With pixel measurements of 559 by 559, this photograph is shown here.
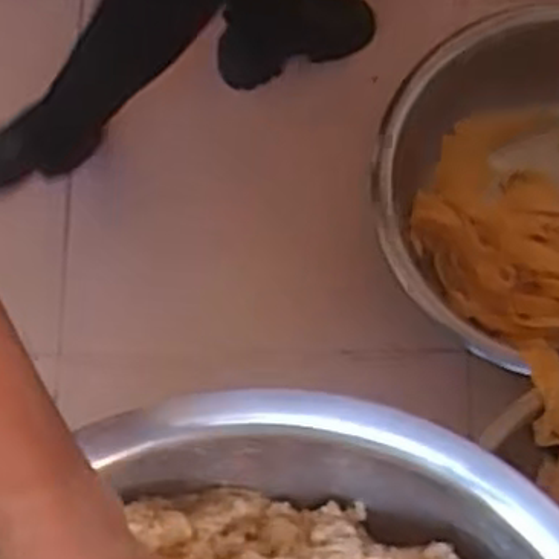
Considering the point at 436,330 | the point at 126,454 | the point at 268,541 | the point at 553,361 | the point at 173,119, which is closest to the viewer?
the point at 126,454

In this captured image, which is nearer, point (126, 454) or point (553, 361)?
point (126, 454)

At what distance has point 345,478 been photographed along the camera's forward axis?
609 millimetres

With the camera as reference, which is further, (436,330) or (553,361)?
(436,330)

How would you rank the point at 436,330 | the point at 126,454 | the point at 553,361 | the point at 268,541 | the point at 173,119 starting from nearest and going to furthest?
the point at 126,454 → the point at 268,541 → the point at 553,361 → the point at 436,330 → the point at 173,119

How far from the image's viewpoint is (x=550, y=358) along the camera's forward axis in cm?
124.8

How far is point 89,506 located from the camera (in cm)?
43.3

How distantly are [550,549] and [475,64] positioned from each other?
1.025 meters

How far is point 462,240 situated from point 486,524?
88.4 cm

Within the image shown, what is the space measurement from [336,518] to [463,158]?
37.63 inches

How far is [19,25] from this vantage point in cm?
168.4

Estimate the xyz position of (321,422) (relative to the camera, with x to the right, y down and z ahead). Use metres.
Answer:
(0.024, 0.082, 0.569)

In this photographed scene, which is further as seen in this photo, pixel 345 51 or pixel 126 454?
pixel 345 51

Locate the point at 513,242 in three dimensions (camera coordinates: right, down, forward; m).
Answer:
(0.328, -0.053, 1.367)

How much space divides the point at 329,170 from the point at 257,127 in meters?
0.123

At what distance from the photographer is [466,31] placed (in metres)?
1.422

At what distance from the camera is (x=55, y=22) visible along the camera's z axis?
1.651m

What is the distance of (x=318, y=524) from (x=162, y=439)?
118 mm

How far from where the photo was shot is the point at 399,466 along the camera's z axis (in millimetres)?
569

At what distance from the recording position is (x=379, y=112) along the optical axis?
1.487 m

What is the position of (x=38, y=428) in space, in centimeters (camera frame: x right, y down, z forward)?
(-10.0, 6.3, 43.1)

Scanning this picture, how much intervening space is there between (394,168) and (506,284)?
0.249m

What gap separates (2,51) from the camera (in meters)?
1.708
